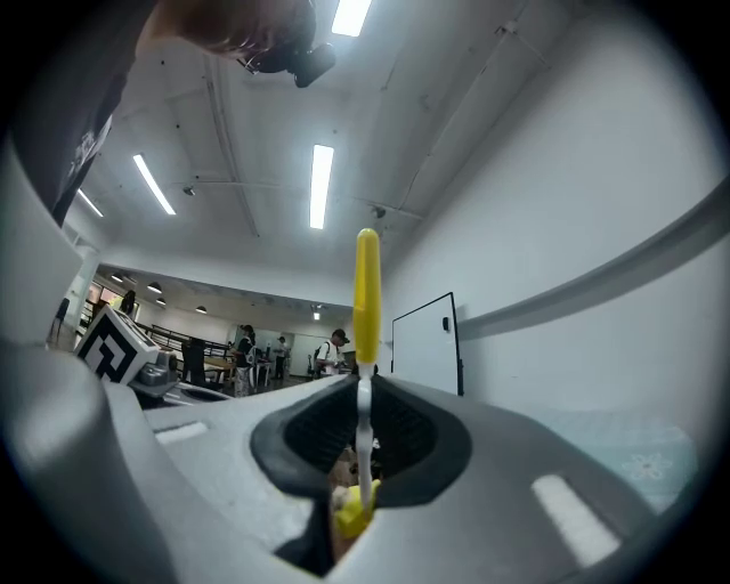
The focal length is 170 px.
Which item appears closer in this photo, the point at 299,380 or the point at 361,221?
the point at 361,221

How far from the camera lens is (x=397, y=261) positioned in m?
3.259

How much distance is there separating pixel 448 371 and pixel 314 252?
10.981 ft

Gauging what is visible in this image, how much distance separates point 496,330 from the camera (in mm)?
1231

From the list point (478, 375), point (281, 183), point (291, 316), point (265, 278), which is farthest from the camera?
point (291, 316)

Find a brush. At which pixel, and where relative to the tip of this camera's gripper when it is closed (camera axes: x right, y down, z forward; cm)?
(365,286), offset (0.6, -5.5, -0.6)

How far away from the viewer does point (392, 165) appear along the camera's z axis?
1888 mm

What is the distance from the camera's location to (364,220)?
2.833 metres

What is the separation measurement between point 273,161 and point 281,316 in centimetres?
517.4

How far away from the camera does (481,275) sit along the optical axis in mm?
1321

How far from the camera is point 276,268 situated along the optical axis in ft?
10.804

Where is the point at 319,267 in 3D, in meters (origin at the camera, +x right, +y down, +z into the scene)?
(-0.991, -0.484, 3.560)

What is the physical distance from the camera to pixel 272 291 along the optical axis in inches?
123.05

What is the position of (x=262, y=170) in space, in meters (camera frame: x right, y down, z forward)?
(-1.466, -1.694, 1.922)

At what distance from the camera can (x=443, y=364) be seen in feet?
4.569

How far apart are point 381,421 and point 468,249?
70.79 inches

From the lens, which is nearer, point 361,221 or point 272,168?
point 272,168

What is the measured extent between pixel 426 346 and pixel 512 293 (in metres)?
0.984
